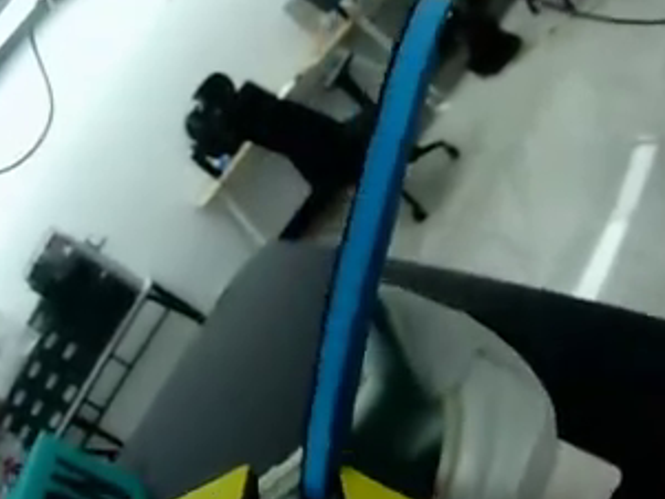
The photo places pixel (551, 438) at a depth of 0.13 metres.
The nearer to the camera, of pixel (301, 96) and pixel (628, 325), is pixel (628, 325).
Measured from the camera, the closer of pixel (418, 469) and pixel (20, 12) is pixel (418, 469).
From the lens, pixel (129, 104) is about 2.76 metres away.
